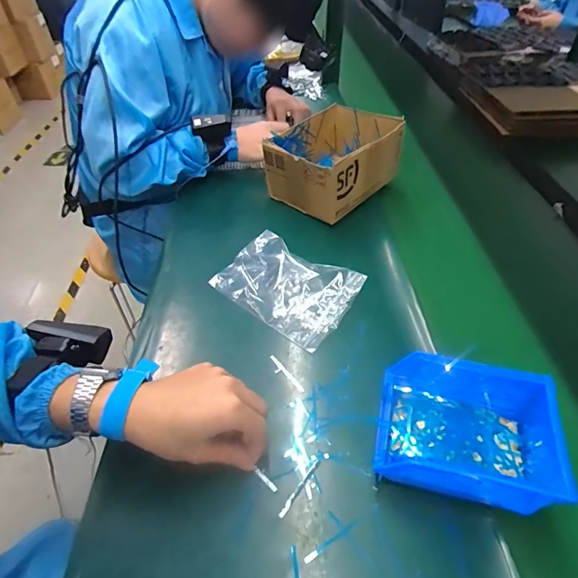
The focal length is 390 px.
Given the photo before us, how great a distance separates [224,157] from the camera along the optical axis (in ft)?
2.437

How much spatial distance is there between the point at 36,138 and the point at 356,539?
9.358 ft

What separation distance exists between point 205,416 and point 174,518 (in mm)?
109

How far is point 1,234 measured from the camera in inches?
74.24

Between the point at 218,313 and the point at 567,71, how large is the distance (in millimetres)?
1054

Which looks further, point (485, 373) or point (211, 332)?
point (211, 332)

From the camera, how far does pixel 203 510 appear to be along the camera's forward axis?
1.154ft

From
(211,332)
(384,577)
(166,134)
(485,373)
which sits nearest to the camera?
(384,577)

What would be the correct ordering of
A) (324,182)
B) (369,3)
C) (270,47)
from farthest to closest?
(369,3), (270,47), (324,182)

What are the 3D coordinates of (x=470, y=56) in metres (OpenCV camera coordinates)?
(0.543, -0.696, 1.164)

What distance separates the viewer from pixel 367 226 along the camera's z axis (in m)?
0.640

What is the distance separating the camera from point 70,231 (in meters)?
2.015

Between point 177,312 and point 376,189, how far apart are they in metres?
0.388

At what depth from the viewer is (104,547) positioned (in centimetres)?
33.1

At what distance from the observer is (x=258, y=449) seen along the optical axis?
0.360 meters

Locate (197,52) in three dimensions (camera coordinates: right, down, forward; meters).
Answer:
(-0.167, -0.434, 0.712)

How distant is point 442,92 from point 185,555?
1.390m

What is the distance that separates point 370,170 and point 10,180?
88.78 inches

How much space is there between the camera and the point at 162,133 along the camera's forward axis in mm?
675

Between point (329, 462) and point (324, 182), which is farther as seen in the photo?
point (324, 182)

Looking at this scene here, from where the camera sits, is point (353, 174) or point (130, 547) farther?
point (353, 174)

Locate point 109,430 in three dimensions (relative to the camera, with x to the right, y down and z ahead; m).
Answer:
(-0.146, 0.116, 0.316)

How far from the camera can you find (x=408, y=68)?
136.3cm
